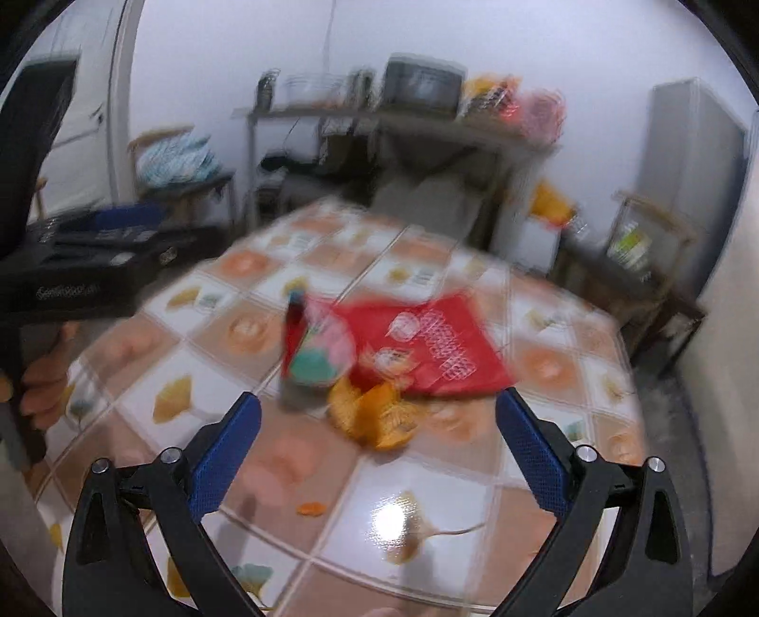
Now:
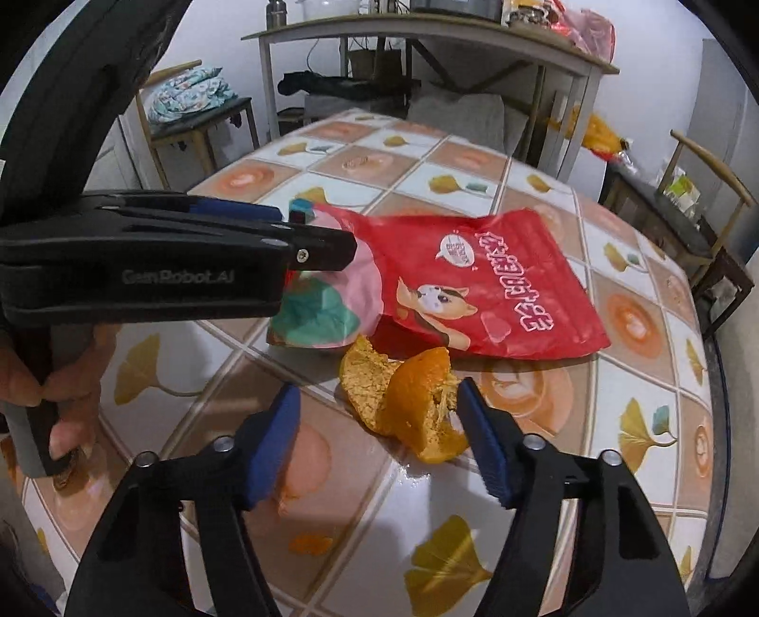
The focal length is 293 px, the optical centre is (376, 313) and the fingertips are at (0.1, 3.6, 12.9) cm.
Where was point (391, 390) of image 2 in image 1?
[360, 406]
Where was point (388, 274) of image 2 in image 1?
[356, 343]
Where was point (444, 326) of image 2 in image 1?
[393, 375]
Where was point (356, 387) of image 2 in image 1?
[339, 409]
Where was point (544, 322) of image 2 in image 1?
[464, 371]
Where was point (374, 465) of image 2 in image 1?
[351, 457]
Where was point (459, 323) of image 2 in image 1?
[404, 373]
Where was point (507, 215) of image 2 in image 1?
[442, 301]
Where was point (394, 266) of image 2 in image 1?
[360, 338]
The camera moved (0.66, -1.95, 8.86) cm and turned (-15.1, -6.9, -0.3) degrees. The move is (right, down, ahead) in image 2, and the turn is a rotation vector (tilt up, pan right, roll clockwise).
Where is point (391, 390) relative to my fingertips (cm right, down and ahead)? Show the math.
In image 1: (360, 406)
Lens distortion: small
Corrected for the turn = (360, 406) rotated by (15.1, 6.9, 0.3) degrees = (395, 326)
Parallax in y = 326 - 390 = -64 px
Pixels from centre = 326 - 313 = 13 px
Depth = (focal length * move down - pixels from centre * move ahead) / parallax = (293 * (-1.95) - 13 * 8.86) / (-64) = (-571.35 - 115.18) / (-64) = -686.53 / (-64) = 10.7 cm
Right of the camera = (x - centre x) * depth / focal length = (391 - 376) * 10.7 / 293 = 0.5 cm
Down from the camera = (y - centre y) * depth / focal length = (390 - 313) * 10.7 / 293 = 2.8 cm
From the fingertips = (right, down, depth) - fingertips = (0.5, 2.8, 10.7) - (0.1, 3.6, 12.9) = (0.4, -0.8, -2.2) cm
Is that point where the fingertips would close? maybe
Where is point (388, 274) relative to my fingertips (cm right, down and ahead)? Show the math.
In image 1: (356, 343)
Lens distortion: too large to triangulate
Depth ~ 16.5 cm
Right of the camera = (x - centre x) * depth / focal length = (388 - 376) * 16.5 / 293 = 0.7 cm
Down from the camera = (y - centre y) * depth / focal length = (274 - 313) * 16.5 / 293 = -2.2 cm
From the fingertips = (right, down, depth) - fingertips = (0.7, -2.2, 16.5) - (0.1, 3.6, 12.9) = (0.6, -5.8, 3.6) cm
Is that point where the fingertips would close? no
